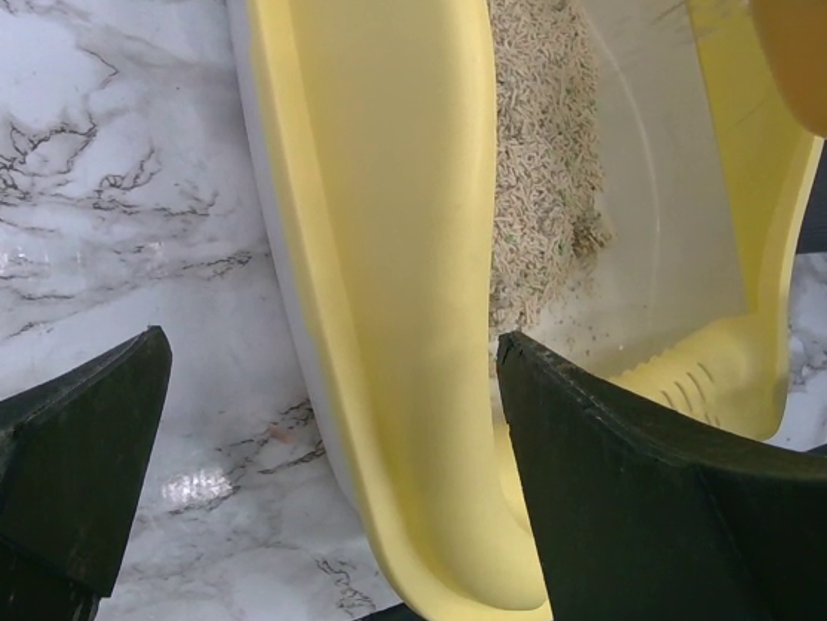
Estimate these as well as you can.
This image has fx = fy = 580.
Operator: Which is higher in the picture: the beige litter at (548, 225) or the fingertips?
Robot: In the picture, the beige litter at (548, 225) appears higher than the fingertips.
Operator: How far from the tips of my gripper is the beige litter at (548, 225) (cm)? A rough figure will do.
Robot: My estimate: 23 centimetres.
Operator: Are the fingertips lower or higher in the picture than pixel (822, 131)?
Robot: In the picture, the fingertips appear lower than pixel (822, 131).
